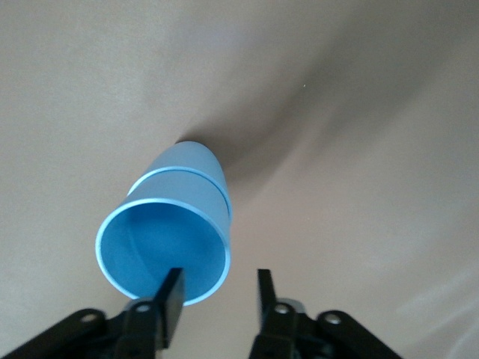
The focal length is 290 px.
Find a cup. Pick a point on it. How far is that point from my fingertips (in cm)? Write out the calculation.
Where the fingertips would meet: pixel (222, 286), depth: about 16.4 cm
Cup: pixel (170, 224), depth: about 24.5 cm
Ahead = object depth - fingertip depth = 24.5 - 16.4 = 8.1 cm
Right of the fingertips: about -4.9 cm
Down from the fingertips: about -2.3 cm
Distance = sqrt(ahead^2 + right^2 + down^2) = sqrt(8.1^2 + (-4.9)^2 + (-2.3)^2) = 9.7 cm
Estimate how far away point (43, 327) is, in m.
0.403
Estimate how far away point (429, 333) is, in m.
0.450
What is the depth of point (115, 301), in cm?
38.8
